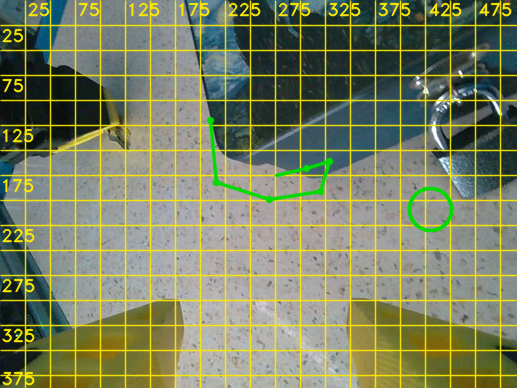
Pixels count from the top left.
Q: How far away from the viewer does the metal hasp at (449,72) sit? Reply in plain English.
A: Estimated at 9.8 centimetres.
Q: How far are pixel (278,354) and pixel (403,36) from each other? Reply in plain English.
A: About 17.6 centimetres apart.
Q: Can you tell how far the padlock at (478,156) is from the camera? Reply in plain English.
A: About 12.3 centimetres.
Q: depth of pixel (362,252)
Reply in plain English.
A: Somewhere near 17.0 centimetres.
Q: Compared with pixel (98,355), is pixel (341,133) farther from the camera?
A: Yes.
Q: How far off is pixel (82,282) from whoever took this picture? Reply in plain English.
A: 32.9 centimetres from the camera.
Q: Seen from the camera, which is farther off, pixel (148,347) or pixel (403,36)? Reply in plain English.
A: Pixel (403,36) sits farther back.
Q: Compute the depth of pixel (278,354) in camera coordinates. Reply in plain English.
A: That's 19.2 centimetres.
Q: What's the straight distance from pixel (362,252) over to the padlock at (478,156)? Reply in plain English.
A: Around 7.2 centimetres, point to point.
